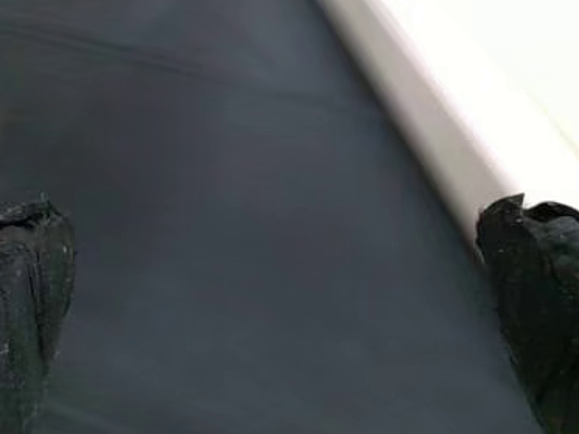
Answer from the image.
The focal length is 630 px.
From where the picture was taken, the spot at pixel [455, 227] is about 29.1 centimetres away.
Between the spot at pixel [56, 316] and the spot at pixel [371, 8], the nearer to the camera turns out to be the spot at pixel [56, 316].
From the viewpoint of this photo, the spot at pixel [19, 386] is 7.7 centimetres away.
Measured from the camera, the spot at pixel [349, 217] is 28.4 centimetres away.
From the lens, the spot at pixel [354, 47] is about 38.4 centimetres away.
